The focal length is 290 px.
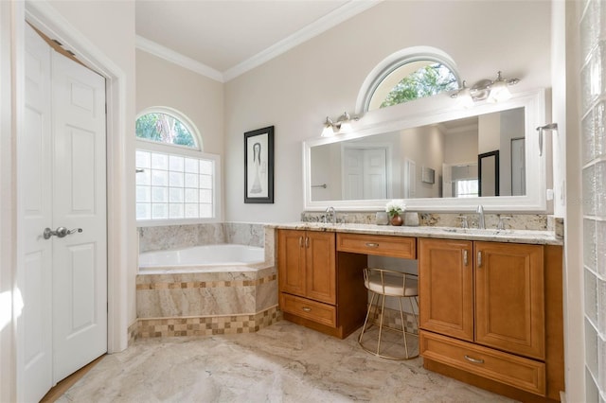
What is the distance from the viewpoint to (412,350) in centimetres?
222

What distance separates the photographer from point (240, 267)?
2.67 meters

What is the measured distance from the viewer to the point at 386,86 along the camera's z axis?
2.74m

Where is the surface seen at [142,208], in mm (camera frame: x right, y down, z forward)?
(-1930, 85, 3473)

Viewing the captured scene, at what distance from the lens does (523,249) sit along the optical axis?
1518 mm

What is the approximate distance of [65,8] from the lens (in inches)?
67.5

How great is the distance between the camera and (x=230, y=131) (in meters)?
4.16

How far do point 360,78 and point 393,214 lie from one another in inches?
54.3

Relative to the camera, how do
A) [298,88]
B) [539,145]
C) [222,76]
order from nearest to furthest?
[539,145] < [298,88] < [222,76]

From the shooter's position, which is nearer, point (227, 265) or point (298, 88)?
point (227, 265)

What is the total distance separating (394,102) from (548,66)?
1089mm

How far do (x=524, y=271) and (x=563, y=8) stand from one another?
123 cm

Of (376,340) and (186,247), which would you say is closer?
(376,340)

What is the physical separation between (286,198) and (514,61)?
7.92 feet

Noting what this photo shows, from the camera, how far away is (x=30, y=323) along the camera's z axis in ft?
5.18

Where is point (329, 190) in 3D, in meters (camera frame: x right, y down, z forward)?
(0.27, -0.11, 3.04)

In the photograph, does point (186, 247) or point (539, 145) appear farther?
point (186, 247)

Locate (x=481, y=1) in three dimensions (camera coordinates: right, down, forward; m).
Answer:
(1.32, -1.48, 2.14)

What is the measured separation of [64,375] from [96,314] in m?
0.38

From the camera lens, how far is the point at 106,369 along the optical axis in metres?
1.97

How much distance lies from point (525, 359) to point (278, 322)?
191 cm

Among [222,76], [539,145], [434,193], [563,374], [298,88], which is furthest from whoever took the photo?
[222,76]

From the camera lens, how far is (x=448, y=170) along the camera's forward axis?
2295mm
